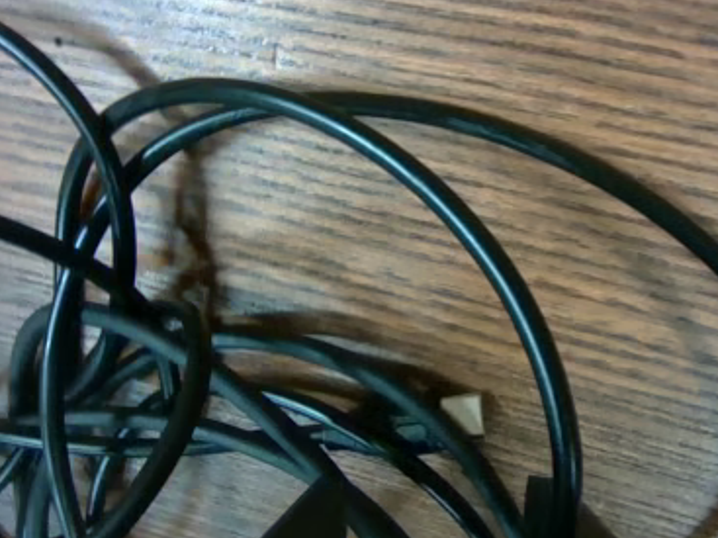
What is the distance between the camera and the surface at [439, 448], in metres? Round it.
Approximately 0.11 metres

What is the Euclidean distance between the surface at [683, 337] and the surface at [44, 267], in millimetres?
Approximately 118 millimetres

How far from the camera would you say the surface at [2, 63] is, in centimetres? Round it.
Approximately 12 centimetres

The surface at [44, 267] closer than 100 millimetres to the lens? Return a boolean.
False

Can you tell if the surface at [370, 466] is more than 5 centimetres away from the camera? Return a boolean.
True

